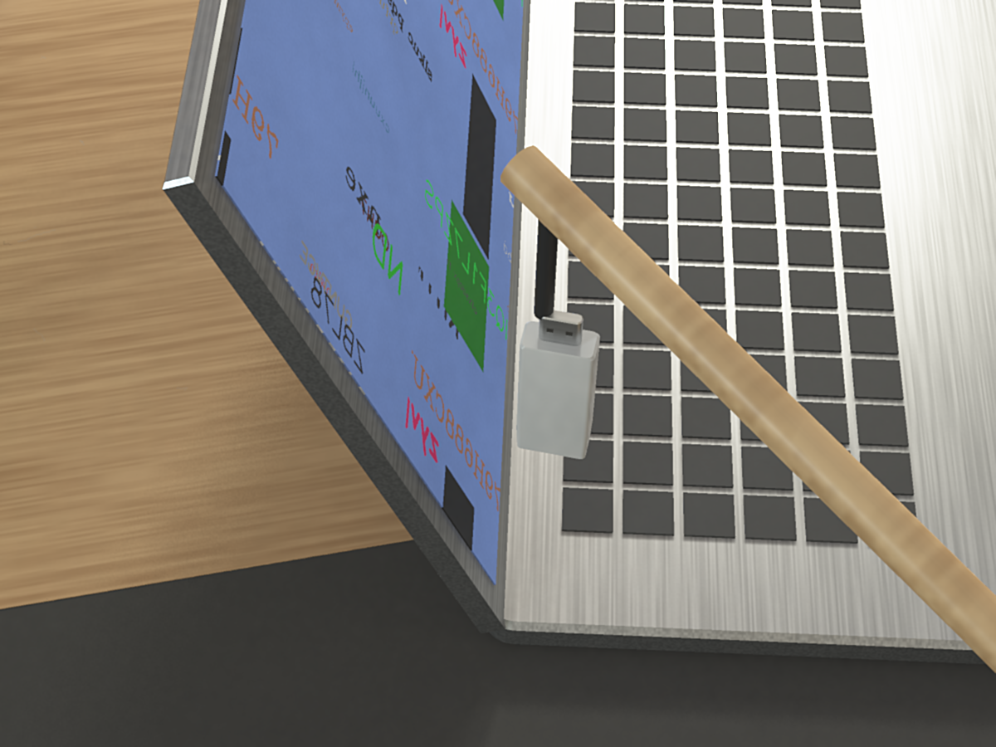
less depth (the plug at x=556, y=385 vs the laptop at x=729, y=187): The plug.
depth of point x=841, y=440: 25 inches.
estimated depth of point x=518, y=137: 28 inches.
point x=561, y=562/point x=864, y=173 closer to camera: Point x=561, y=562.
camera depth of point x=677, y=489: 25 inches.
point x=726, y=646 observed depth: 24 inches.
true distance the plug at x=556, y=385 to the laptop at x=729, y=187: 14 inches.
point x=434, y=622 depth estimate: 24 inches.
